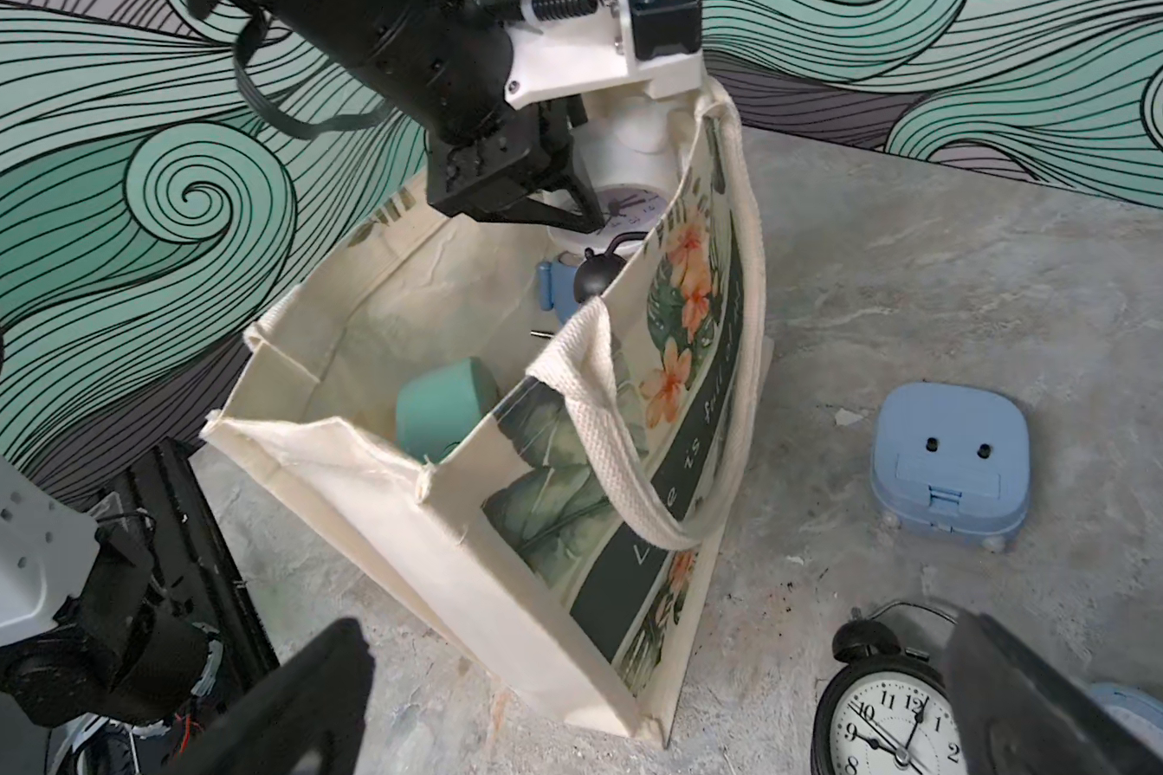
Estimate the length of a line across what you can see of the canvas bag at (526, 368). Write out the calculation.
Actual span ≈ 25.2 cm
Edges: (284, 299), (751, 433)
Span in the image = √((751 − 284)² + (433 − 299)²) = 486 px
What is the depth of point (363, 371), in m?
0.313
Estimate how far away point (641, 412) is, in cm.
24.6
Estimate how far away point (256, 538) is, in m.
0.520
